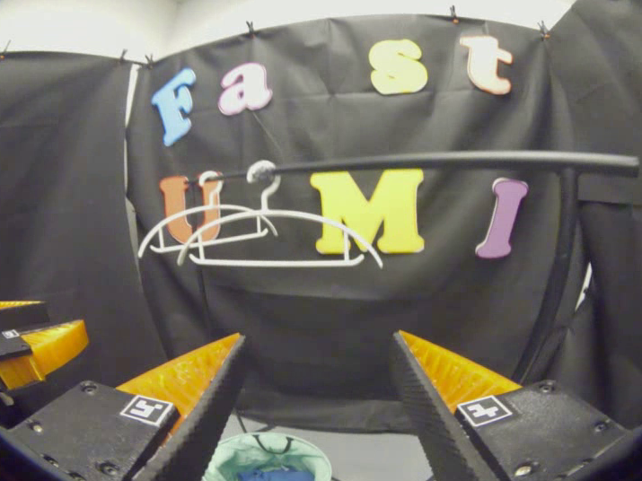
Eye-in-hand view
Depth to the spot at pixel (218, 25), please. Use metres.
~0.808 m

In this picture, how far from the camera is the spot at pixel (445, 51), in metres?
~0.699 m

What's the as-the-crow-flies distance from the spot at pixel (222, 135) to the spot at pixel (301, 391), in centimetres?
~123.3 cm

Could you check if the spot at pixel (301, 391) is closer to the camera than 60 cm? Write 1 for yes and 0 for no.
0

